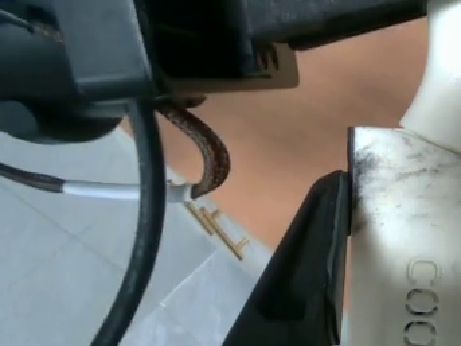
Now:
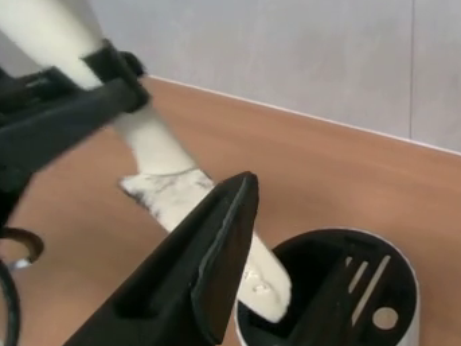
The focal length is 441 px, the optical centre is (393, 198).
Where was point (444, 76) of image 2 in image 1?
out of view
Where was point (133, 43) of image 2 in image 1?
out of view
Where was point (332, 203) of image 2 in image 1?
out of view
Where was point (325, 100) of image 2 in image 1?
out of view
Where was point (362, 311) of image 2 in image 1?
out of view
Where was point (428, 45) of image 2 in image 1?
out of view
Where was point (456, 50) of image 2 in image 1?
out of view
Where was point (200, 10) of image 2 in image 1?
out of view
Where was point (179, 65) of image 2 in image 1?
out of view
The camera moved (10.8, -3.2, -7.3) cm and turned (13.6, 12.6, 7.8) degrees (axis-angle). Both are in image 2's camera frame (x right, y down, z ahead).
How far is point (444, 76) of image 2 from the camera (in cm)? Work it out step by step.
In image 1: out of view, so can't triangulate
Depth ≈ 65.0 cm
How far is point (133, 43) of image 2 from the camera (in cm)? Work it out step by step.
In image 1: out of view, so can't triangulate
Depth ≈ 90.8 cm
